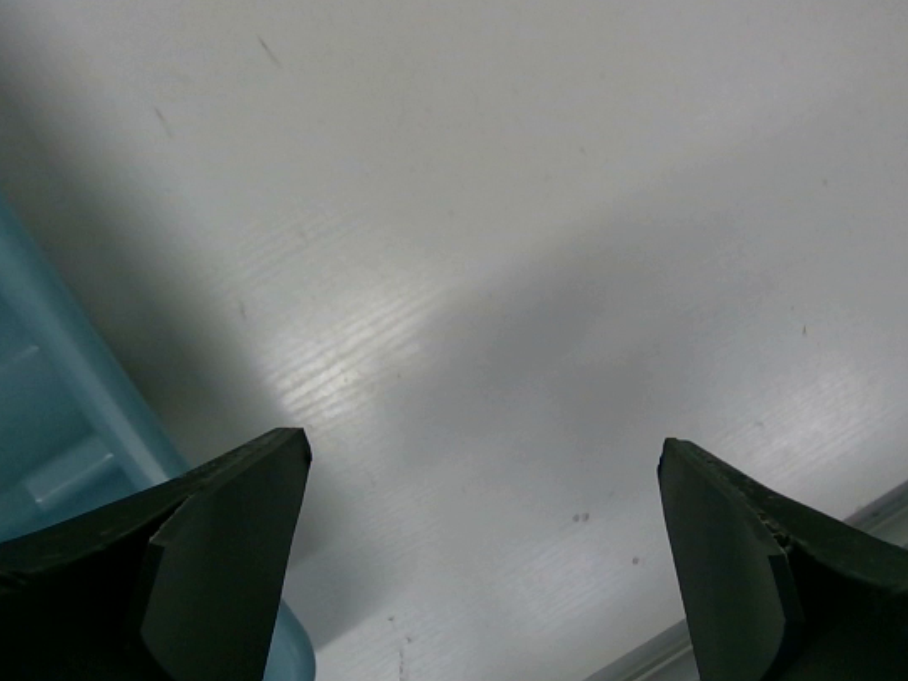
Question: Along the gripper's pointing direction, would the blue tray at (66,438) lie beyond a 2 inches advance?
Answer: Yes.

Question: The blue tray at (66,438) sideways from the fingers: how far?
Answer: Probably 19.1 centimetres to the left.

